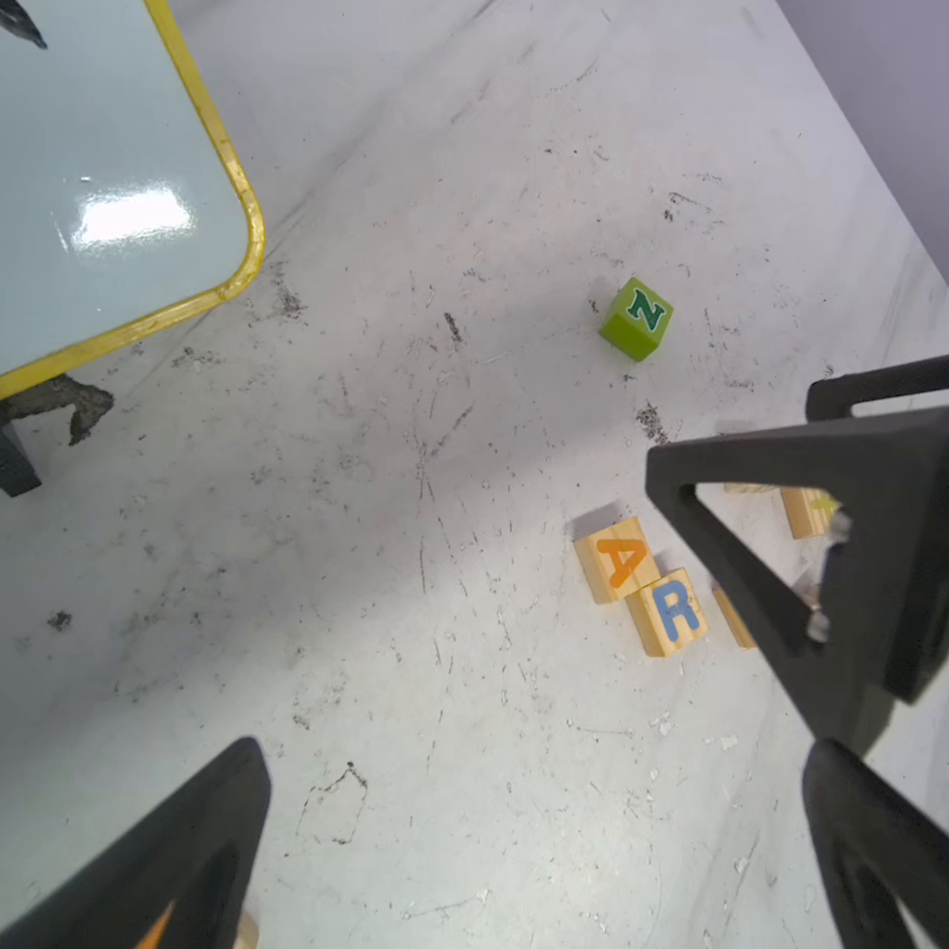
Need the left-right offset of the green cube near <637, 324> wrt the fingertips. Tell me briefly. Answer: About 5.0 cm right, I think.
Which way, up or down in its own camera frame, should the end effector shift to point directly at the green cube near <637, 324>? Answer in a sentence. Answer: Move the hand up.
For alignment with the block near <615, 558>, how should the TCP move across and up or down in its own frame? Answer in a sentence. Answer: Shift 3.3 cm right and 5.7 cm down.
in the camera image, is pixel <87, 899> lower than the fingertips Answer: Yes.
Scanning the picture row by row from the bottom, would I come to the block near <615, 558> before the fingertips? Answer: No.
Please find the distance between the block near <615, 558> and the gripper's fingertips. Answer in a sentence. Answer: That's about 15.4 cm.
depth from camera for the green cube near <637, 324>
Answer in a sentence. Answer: I'd estimate 28.3 cm.
